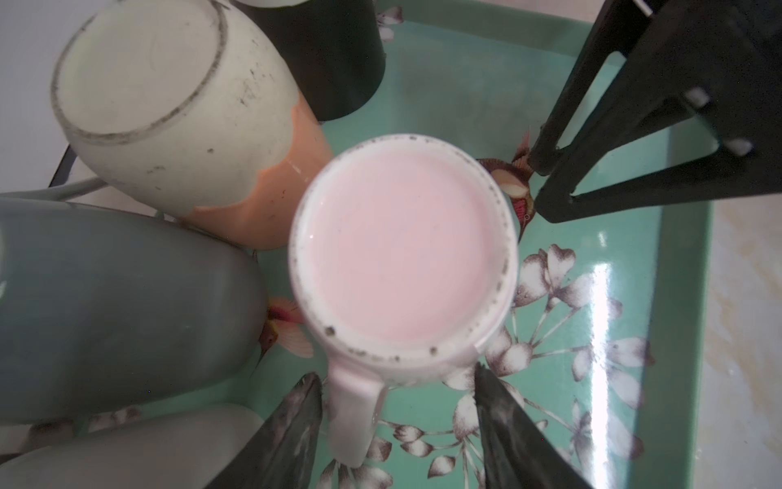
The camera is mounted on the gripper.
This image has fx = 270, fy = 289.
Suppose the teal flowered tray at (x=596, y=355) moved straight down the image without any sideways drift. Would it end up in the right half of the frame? yes
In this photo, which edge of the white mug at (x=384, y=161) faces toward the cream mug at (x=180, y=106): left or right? left
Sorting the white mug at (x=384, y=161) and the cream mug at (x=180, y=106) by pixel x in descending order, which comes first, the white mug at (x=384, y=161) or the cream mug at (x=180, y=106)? the white mug
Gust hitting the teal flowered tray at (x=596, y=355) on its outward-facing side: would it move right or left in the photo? left
